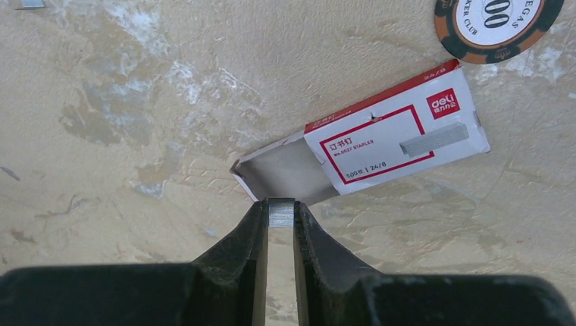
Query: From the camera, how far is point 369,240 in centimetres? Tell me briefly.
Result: From the viewpoint of this photo, point 369,240 is 19.3 centimetres away.
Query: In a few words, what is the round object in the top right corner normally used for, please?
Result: Placing bets in games
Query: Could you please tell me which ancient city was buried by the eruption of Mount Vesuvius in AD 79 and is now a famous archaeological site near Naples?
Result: The city was Pompeii.
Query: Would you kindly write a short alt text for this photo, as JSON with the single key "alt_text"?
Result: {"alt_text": "A dark gripper holds a small silvery piece by an open red and white box, with part of a poker chip nearby."}
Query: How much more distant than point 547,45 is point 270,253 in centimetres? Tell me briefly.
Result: The depth gap between point 547,45 and the farther point 270,253 is 9.7 centimetres.
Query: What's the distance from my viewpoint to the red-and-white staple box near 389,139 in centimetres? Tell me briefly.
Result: The red-and-white staple box near 389,139 lies at roughly 14.2 centimetres from the camera.
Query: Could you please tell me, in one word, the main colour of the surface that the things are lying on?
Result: Beige
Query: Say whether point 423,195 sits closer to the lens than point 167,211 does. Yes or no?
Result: Yes.
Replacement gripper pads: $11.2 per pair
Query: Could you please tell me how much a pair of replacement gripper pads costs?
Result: A pair of replacement gripper pads costs $11.2.
